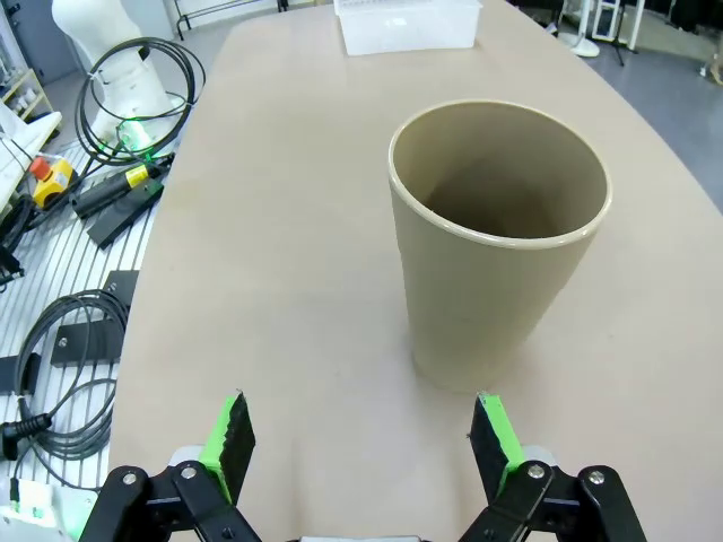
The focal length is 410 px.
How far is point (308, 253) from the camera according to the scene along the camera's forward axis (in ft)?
1.075

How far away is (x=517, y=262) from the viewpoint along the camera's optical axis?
124 mm

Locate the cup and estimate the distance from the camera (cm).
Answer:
[496,238], 12.0 cm

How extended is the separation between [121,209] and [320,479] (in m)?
0.582

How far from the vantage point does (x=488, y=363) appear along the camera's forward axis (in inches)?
8.16

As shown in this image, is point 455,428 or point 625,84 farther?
point 625,84

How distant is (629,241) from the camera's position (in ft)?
1.011

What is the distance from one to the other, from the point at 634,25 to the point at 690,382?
360.3 cm

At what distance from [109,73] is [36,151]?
0.380 metres

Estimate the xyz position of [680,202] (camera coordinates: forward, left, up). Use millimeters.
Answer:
(330, -331, 85)

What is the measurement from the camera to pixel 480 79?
476 millimetres

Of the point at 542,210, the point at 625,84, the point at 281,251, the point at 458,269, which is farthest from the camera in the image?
the point at 625,84

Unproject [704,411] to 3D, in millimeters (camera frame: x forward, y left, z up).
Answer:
(215, -251, -94)

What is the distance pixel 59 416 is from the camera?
403mm

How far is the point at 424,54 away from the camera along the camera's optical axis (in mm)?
528

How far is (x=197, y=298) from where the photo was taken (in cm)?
31.2

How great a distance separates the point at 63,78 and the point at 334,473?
537.8 centimetres

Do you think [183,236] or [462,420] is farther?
[183,236]
